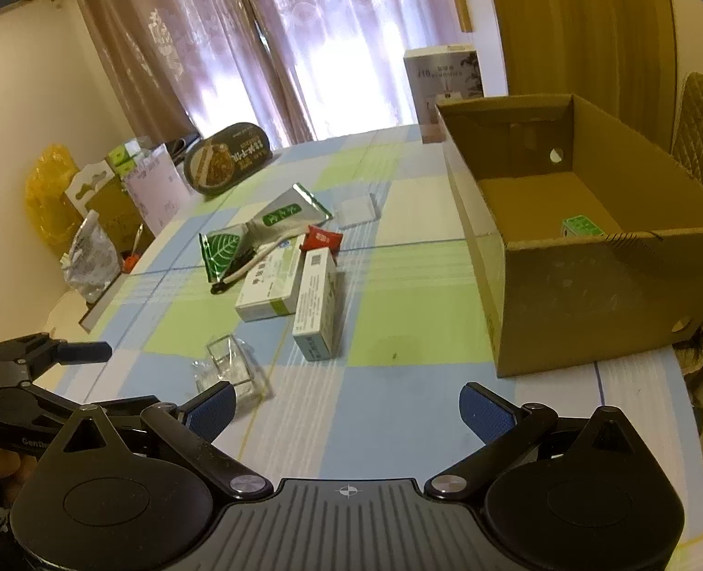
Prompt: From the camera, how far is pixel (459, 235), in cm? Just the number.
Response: 39.1

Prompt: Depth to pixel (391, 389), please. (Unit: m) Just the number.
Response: 0.272

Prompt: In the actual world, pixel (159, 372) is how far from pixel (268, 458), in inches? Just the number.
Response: 7.8

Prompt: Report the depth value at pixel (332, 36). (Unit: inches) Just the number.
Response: 47.2

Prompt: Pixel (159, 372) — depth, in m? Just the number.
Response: 0.360

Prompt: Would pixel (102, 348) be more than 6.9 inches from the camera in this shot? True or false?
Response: True

